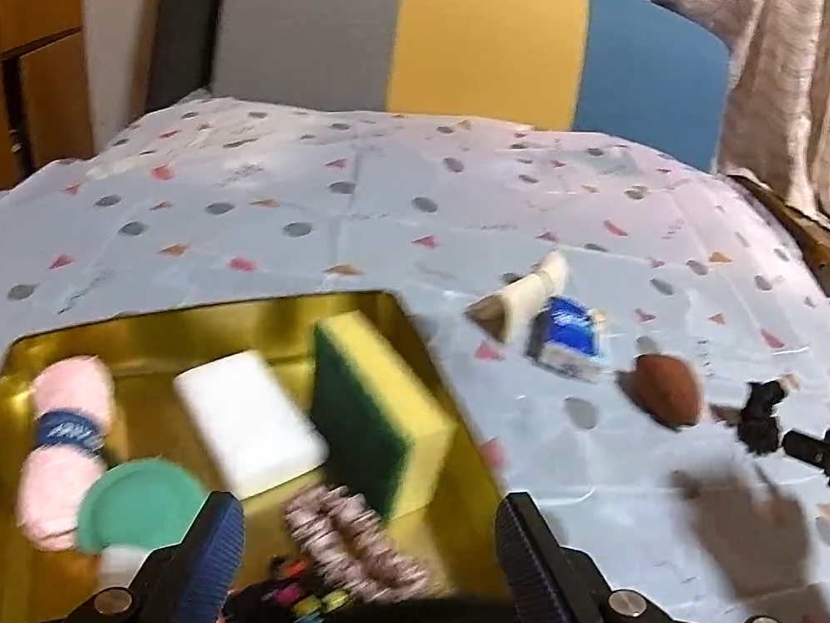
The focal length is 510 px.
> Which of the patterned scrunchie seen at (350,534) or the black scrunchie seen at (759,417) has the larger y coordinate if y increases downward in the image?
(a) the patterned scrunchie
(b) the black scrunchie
(a) the patterned scrunchie
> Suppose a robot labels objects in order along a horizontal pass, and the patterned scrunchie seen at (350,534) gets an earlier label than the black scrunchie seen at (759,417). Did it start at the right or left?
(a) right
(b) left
(b) left
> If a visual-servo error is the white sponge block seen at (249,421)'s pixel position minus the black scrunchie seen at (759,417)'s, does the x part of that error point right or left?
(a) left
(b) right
(a) left
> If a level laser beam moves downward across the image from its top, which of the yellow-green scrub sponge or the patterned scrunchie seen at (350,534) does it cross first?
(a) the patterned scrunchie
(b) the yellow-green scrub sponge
(b) the yellow-green scrub sponge
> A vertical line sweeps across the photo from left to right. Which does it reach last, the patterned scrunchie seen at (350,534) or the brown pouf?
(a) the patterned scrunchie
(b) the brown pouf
(b) the brown pouf
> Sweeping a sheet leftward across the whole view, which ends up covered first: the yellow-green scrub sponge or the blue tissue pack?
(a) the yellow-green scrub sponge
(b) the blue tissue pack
(b) the blue tissue pack
